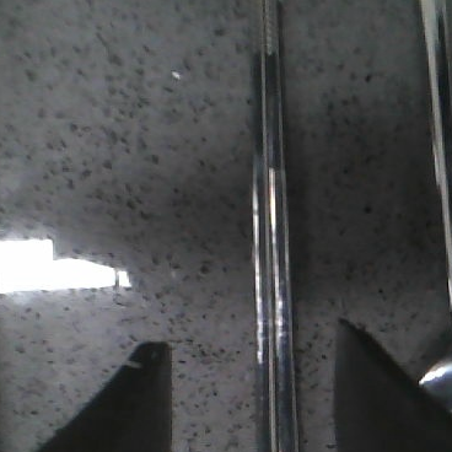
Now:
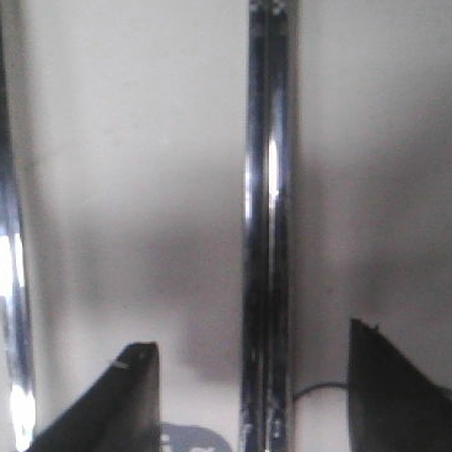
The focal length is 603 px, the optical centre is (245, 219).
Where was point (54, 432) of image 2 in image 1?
on the gripper
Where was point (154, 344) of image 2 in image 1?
on the gripper
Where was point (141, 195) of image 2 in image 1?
out of view
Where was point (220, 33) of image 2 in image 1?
out of view
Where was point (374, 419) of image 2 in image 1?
on the gripper
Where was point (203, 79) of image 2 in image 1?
out of view
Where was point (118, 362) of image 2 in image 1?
on the gripper
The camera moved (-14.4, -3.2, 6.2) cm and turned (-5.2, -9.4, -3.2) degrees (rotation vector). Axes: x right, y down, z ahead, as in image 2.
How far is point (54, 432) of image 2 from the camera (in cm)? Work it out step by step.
Same point in image 1: it moves with the camera, so can't triangulate
Estimated depth ≈ 8.2 cm
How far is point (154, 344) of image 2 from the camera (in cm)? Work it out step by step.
Same point in image 1: it moves with the camera, so can't triangulate
Estimated depth ≈ 11.4 cm
